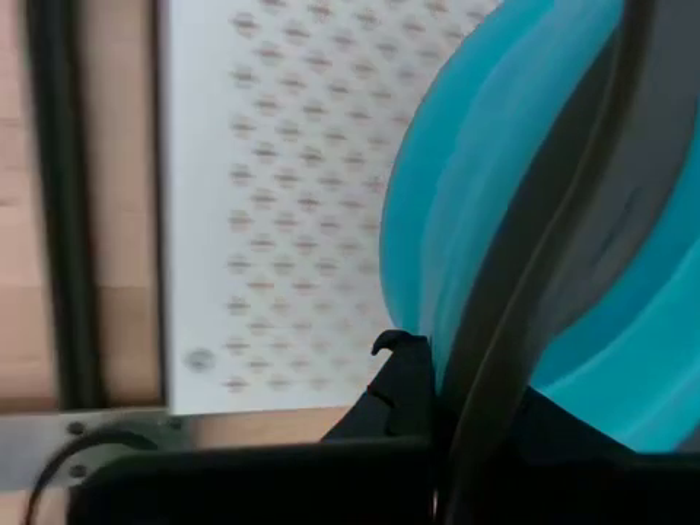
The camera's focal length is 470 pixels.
depth at the spot at column 193, row 239: 164 millimeters.
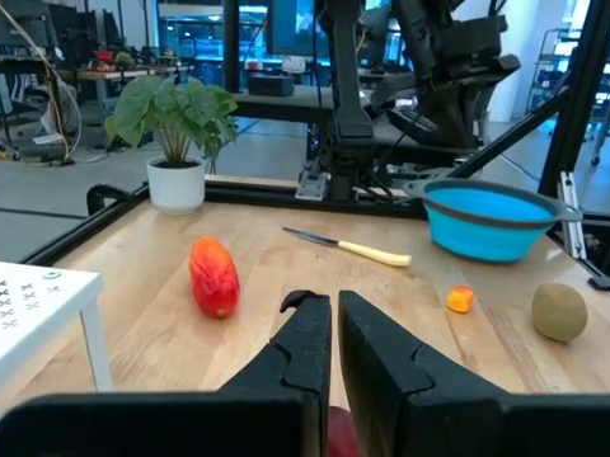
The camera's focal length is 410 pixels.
depth at the spot at column 107, row 51: 4530 millimeters.
